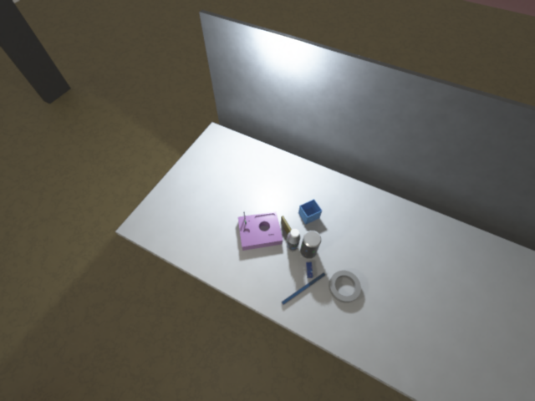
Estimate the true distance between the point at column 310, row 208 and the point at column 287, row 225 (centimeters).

17 cm.

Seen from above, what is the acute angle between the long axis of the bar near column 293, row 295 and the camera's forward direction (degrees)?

56°.

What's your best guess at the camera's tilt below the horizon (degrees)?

58°.

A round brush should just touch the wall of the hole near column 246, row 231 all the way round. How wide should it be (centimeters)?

3 cm.

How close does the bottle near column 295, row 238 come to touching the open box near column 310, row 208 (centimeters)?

9 cm.

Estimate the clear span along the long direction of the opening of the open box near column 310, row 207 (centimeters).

7 cm.

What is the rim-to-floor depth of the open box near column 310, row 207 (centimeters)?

6 cm.

